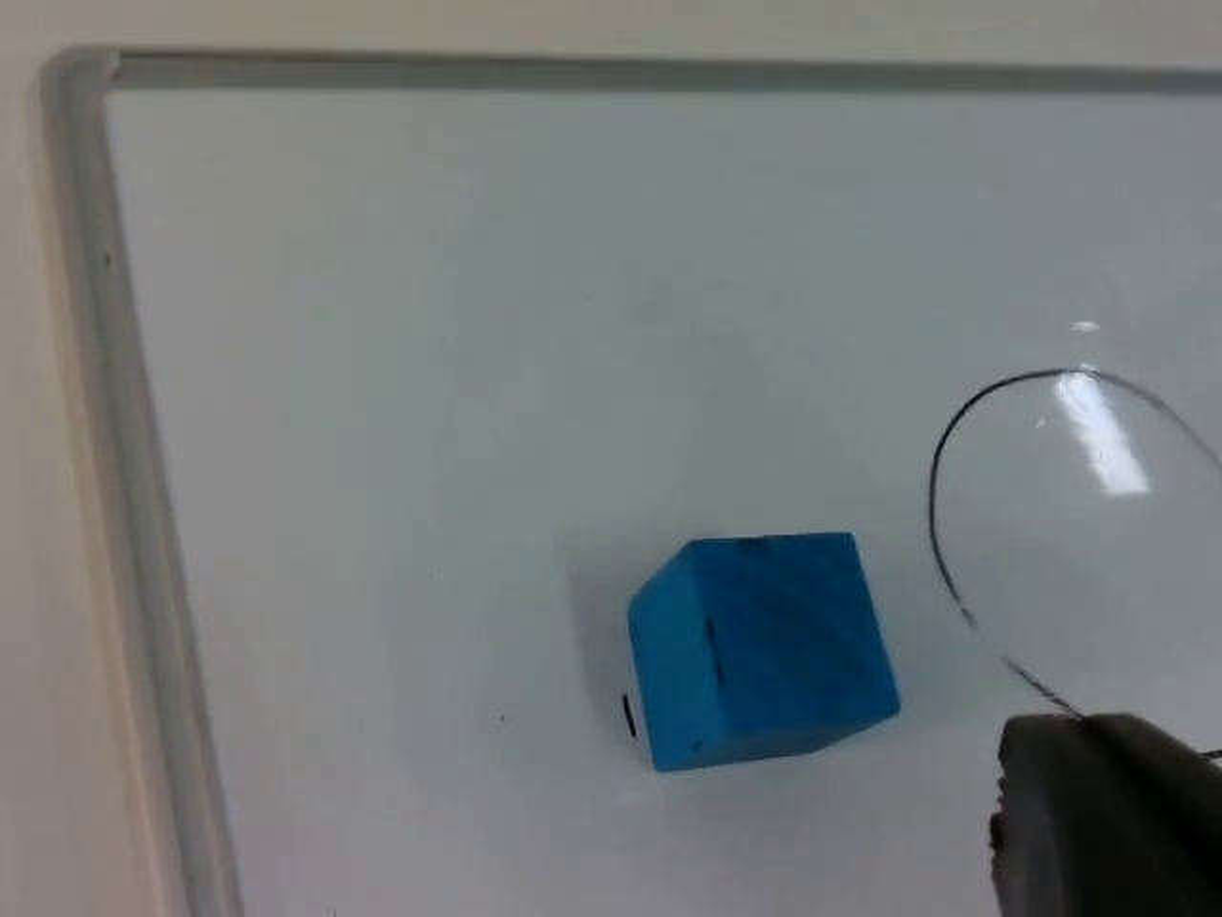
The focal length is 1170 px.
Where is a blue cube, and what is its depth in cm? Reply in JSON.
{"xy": [757, 640], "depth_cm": 29.2}
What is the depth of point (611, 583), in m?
0.345
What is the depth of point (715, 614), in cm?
29.3
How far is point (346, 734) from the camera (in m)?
0.302
